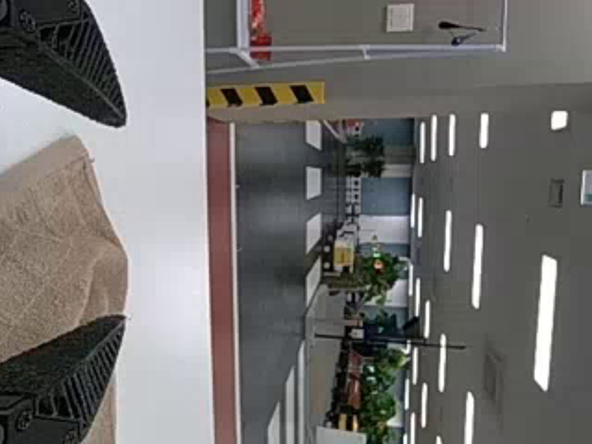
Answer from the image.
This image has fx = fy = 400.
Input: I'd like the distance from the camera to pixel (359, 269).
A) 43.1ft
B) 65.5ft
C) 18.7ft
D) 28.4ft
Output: D)
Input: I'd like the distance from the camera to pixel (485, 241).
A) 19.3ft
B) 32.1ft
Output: A)
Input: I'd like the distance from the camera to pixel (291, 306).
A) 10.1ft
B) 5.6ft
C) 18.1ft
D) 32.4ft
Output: C)
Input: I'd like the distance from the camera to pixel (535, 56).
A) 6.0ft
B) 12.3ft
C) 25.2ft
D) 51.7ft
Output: A)
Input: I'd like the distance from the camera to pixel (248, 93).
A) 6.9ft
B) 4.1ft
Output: A)
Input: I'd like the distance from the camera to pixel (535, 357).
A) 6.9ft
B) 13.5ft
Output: B)
